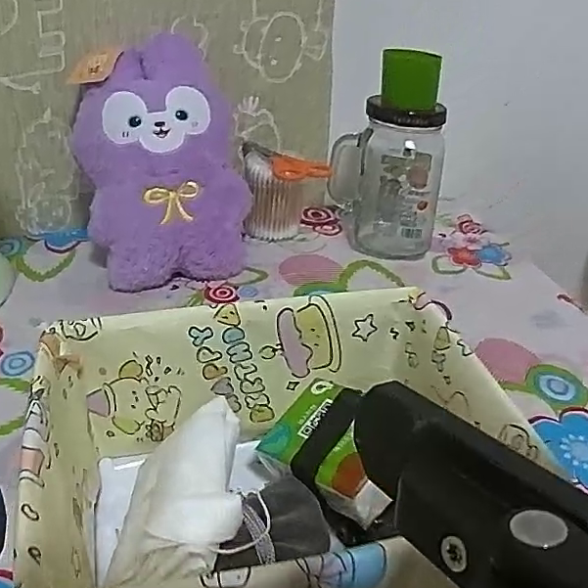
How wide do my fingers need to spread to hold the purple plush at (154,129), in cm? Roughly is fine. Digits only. 12
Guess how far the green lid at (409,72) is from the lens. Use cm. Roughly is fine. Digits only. 46
